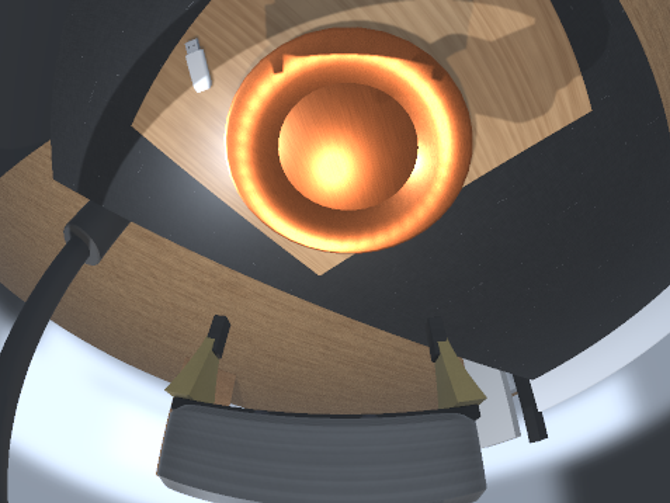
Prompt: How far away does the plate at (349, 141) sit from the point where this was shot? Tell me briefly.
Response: Estimated at 9.2in.

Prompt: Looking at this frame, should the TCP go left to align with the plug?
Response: yes

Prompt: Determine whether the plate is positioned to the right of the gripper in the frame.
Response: yes

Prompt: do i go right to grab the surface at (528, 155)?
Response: yes

